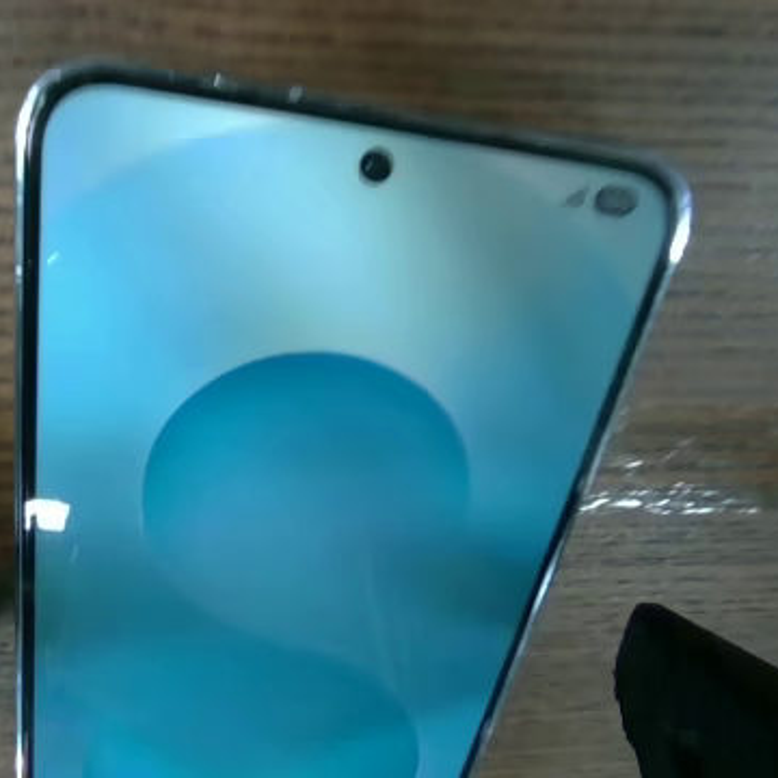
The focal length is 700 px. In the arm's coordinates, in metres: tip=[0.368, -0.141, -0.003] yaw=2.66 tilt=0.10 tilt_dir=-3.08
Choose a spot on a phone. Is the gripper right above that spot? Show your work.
Phone: pixel (340, 288)
Spot straight below the gripper: (281, 617)
Error right in the image ≈ 0.007 m
Error up in the image ≈ 0.048 m
Image right, in the arm's axes = (cos(yaw), sin(yaw)) = (cos(2.66), sin(2.66)) = (-0.886, 0.463)
Image up, in the arm's axes = (-sin(yaw), cos(yaw)) = (-0.463, -0.886)
Move = error right × image right + error up × image up = 0.007 × (-0.886, 0.463) + 0.048 × (-0.463, -0.886) = (-0.028, -0.039) m
Goal = tip + move = (0.368, -0.141) + (-0.028, -0.039) = (0.340, -0.180) m
Distance to move = √((-0.028)² + (-0.039)²) = 0.048 m
Lined up (within 0.02 m)? 0.048 ≥ 0.02, so no
